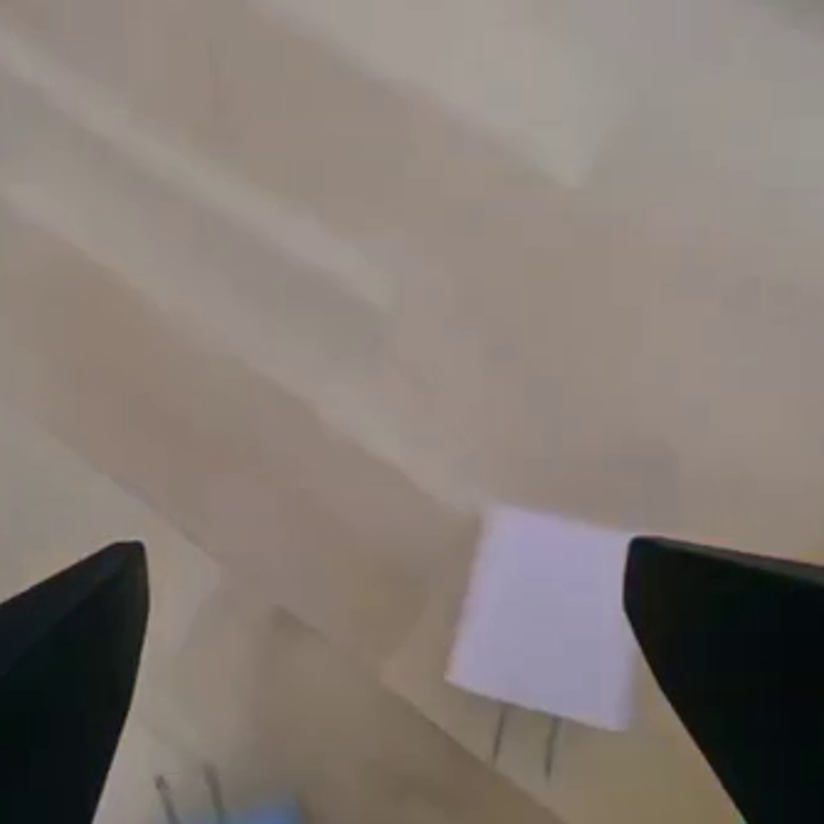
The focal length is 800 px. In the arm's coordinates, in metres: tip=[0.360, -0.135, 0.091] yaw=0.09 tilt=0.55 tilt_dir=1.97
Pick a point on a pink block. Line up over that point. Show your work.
Pink block: pixel (546, 615)
Where the gripper would land: (435, 575)
Offset right in the image ≈ 0.026 m
Offset up in the image ≈ -0.008 m
Image right, in the arm's axes = (cos(yaw), sin(yaw)) = (cos(0.09), sin(0.09)) = (0.996, 0.090)
Image up, in the arm's axes = (-sin(yaw), cos(yaw)) = (-0.090, 0.996)
Move = offset right · image right + offset up · image up = 0.026 · (0.996, 0.090) + (-0.008) · (-0.090, 0.996) = (0.027, -0.006) m
Goal = tip + move = (0.360, -0.135) + (0.027, -0.006) = (0.387, -0.141) m
Length of the move = √(0.027² + (-0.006)²) = 0.028 m
Lined up already (within 0.02 m)? 0.028 ≥ 0.02, so no
